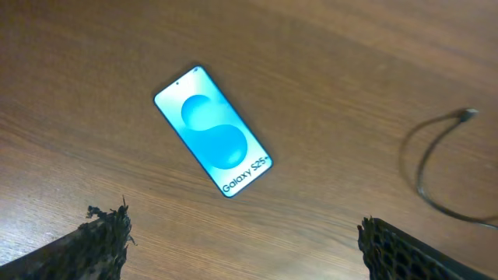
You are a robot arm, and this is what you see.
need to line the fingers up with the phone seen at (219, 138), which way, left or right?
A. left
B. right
A
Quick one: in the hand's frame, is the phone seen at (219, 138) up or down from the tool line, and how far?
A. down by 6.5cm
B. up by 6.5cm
A
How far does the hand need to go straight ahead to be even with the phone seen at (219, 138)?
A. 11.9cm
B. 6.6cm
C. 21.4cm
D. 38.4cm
C
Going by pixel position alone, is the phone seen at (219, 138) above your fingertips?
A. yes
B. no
A
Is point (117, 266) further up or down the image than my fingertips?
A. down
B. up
A
